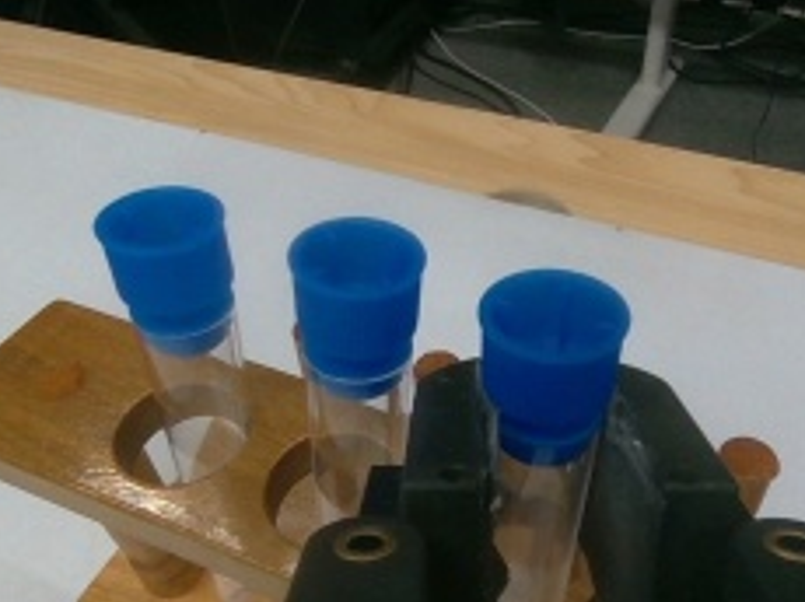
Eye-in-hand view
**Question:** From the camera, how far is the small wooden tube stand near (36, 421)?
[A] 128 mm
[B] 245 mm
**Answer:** [A] 128 mm

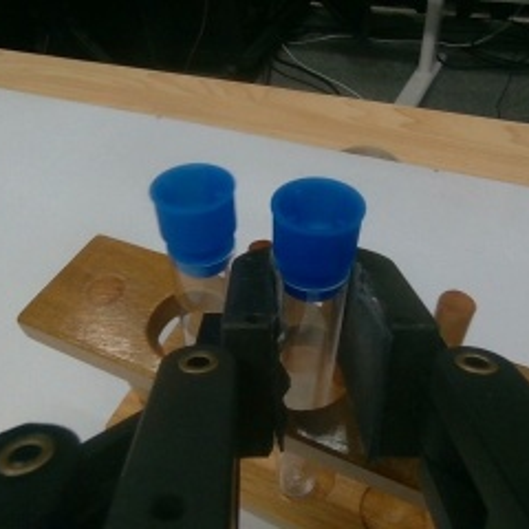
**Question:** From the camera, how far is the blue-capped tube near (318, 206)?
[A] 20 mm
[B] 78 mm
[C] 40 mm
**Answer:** [B] 78 mm

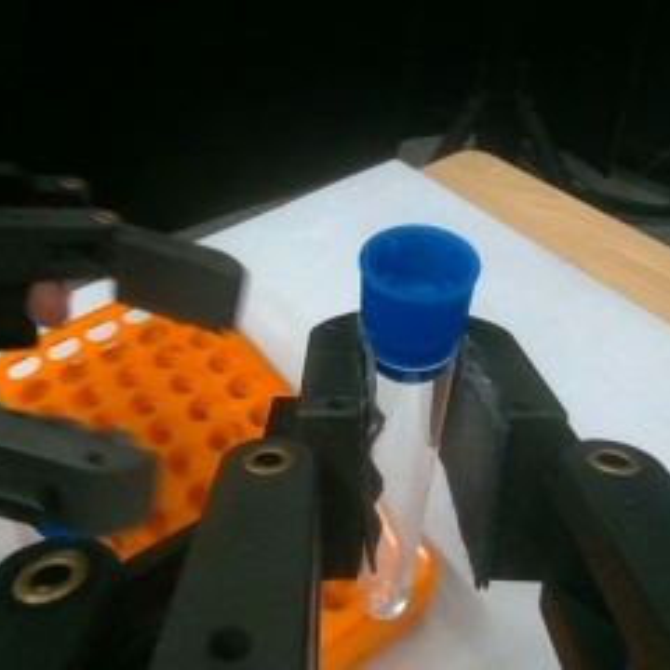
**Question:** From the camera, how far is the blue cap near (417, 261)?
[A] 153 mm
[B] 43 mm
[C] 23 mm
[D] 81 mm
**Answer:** [D] 81 mm

